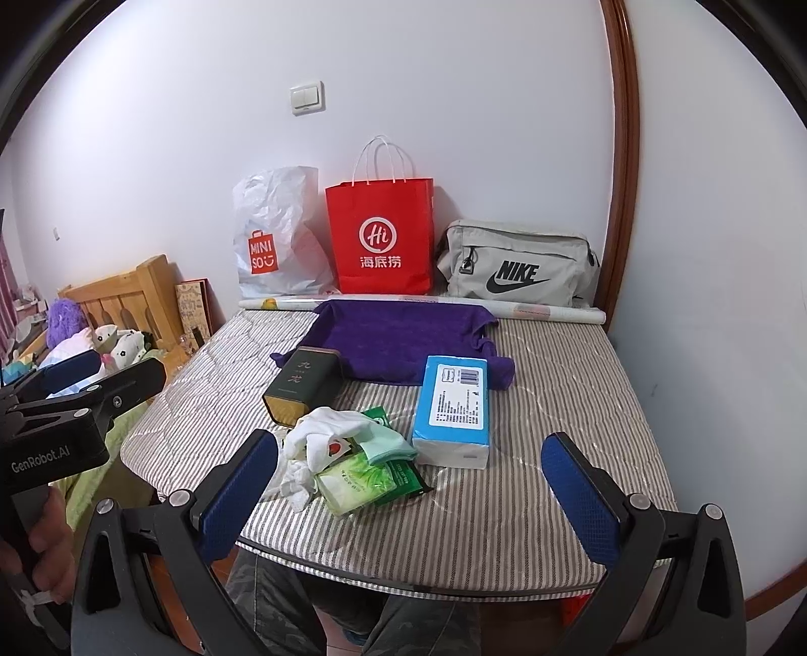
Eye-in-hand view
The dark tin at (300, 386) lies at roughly 41 cm from the camera.
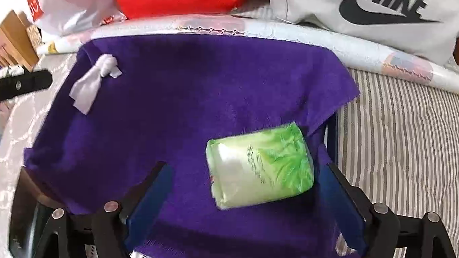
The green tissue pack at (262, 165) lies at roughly 15 cm from the camera.
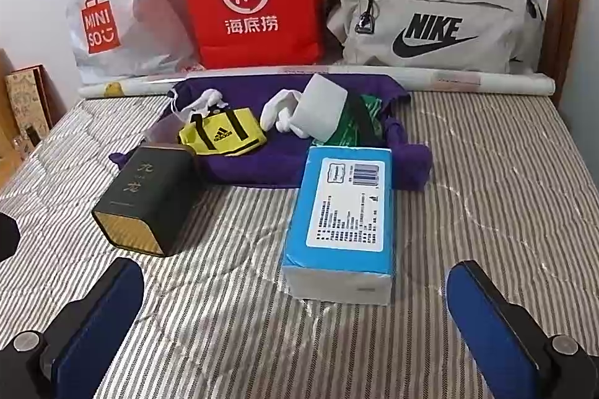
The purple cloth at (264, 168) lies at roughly 44 cm from the camera.
